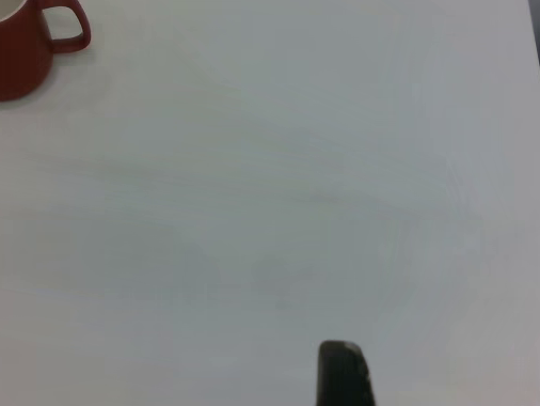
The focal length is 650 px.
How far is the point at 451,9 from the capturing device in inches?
26.82

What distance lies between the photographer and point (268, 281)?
0.502m

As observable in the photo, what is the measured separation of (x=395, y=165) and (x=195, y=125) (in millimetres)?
178

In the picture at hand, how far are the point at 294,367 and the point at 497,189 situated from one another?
0.242m

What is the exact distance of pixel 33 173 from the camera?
527mm

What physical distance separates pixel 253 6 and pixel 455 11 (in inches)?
8.13

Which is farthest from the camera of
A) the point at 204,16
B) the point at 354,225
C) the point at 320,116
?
the point at 204,16

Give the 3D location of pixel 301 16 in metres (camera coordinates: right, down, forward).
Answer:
(0.031, -0.185, 0.652)

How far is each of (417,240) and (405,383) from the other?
4.67 inches

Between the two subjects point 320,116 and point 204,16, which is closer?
point 320,116

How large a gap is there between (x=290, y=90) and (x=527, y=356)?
0.297m

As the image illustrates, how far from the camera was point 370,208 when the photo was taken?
54.7 centimetres

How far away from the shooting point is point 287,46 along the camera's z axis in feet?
2.066

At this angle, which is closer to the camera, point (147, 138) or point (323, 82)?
point (147, 138)

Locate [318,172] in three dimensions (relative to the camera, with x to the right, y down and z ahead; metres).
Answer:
(0.042, -0.026, 0.560)

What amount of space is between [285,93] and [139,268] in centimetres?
21.7

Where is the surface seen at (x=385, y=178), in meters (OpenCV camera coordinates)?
(0.099, -0.021, 0.565)

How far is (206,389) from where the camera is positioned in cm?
45.5

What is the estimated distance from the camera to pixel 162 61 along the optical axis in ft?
1.977

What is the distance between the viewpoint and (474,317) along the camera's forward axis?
508mm

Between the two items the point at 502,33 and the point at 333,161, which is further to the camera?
the point at 502,33

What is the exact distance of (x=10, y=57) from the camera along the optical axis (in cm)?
51.4

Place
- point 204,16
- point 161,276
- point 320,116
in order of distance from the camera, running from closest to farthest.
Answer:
point 161,276
point 320,116
point 204,16
